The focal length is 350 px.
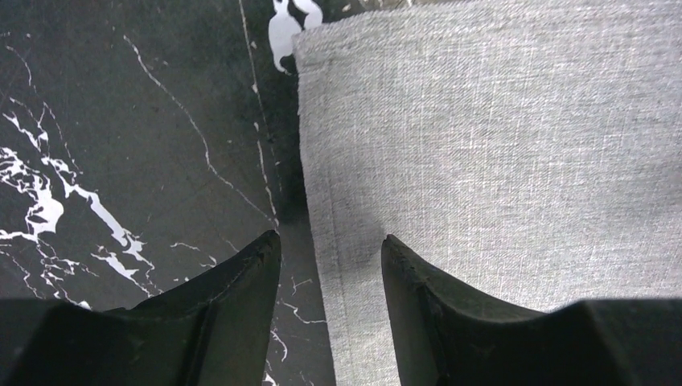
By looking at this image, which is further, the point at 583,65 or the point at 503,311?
the point at 583,65

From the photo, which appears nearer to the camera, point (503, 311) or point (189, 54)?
point (503, 311)

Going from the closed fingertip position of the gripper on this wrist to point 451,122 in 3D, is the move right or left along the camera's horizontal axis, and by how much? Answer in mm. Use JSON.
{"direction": "right", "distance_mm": 47}

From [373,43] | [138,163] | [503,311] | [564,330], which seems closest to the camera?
[564,330]

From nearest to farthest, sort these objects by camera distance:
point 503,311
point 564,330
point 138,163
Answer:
point 564,330 → point 503,311 → point 138,163

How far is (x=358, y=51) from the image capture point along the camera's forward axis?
0.400 ft

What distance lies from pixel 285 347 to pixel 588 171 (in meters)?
0.171

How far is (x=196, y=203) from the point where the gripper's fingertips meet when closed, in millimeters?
61

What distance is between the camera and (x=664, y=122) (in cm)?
13.1

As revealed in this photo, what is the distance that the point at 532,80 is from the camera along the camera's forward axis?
12.5cm

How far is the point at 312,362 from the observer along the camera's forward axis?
199 mm

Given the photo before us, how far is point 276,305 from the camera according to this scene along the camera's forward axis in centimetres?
18.0

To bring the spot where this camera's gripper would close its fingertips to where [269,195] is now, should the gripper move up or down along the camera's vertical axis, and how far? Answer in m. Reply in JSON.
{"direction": "up", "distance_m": 0.018}

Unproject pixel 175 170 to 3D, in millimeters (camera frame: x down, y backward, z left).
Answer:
(-11, -147, 67)

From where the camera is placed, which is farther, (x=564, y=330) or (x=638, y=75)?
(x=638, y=75)

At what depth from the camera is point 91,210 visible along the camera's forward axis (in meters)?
0.156

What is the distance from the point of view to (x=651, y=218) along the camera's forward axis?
5.87 inches

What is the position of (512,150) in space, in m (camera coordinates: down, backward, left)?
(-0.018, -0.137, -0.070)

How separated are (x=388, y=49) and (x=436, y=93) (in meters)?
0.024

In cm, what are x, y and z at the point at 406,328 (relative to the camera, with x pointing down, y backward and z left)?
(3.6, -9.5, -2.0)

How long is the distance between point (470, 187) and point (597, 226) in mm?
62

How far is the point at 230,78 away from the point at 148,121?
39 mm

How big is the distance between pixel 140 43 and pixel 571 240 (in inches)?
7.66

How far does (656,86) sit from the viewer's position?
12.5 centimetres

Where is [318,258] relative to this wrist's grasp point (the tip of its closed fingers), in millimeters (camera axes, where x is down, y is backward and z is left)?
(11, -9, 5)

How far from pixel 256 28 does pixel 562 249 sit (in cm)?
15.9

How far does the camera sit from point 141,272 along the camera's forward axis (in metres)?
0.171
